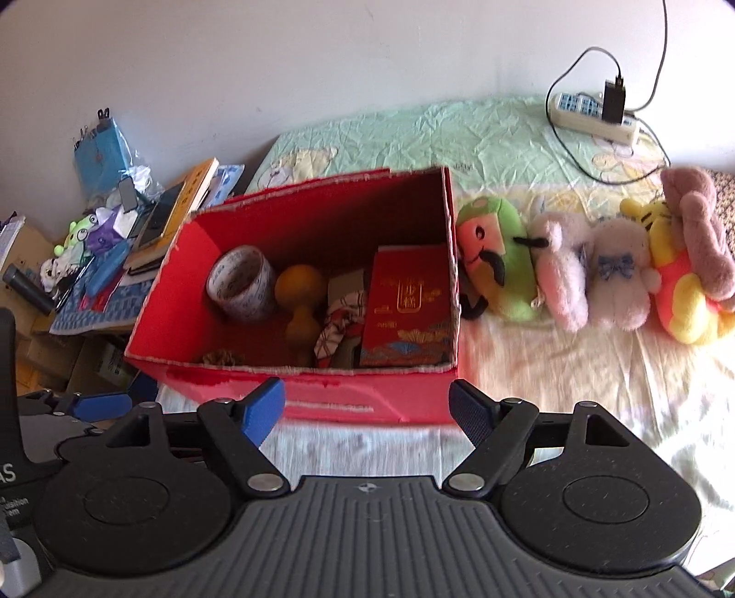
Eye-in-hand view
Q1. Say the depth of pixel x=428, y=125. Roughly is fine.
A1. Approximately 55 cm.

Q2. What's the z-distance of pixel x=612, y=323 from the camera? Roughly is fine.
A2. Approximately 26 cm.

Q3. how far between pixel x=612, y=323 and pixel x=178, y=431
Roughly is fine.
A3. Approximately 33 cm.

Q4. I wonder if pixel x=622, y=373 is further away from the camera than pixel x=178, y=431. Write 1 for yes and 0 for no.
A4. 1

